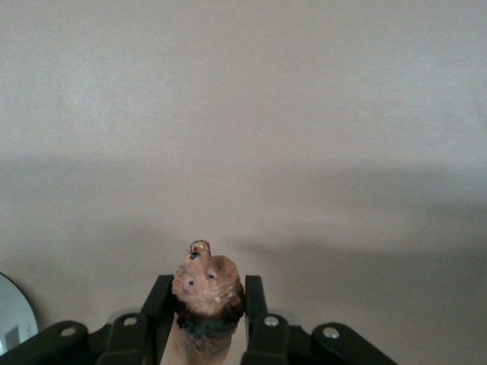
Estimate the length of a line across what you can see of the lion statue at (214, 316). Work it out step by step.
Real size ≈ 2.7 cm
Endpoints: (175, 313), (239, 319)
Size in the image = √((239 − 175)² + (319 − 313)²) = 64 px
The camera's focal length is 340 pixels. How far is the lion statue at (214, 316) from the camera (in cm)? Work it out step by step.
Distance from the camera = focal length × real size ÷ size in the image = 340 × 2.7 ÷ 64 = 14.3 cm
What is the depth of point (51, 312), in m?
0.274
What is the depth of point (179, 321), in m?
0.141
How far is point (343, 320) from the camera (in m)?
0.256
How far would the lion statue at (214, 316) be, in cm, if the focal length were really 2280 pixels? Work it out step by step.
Distance from the camera = focal length × real size ÷ size in the image = 2280 × 2.7 ÷ 64 = 96.2 cm
